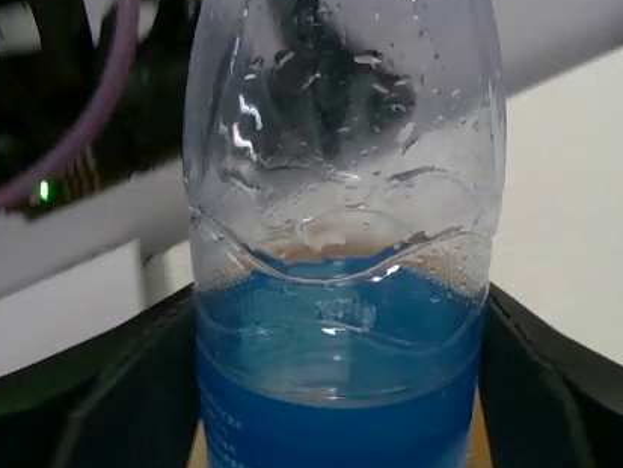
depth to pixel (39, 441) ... 7 centimetres
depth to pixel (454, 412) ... 11 centimetres
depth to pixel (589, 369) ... 9 centimetres
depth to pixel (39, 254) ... 74 centimetres
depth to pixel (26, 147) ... 24 centimetres
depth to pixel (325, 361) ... 10 centimetres
